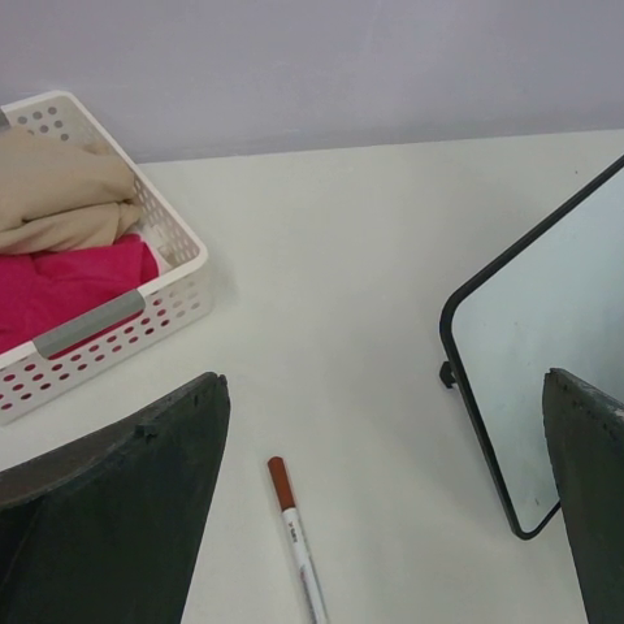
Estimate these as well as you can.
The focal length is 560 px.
L/R offset from the jaws to the marker at (307, 575) (cm):
left by 5.7
end effector advance needed to reach the marker at (307, 575) (cm):
2.8
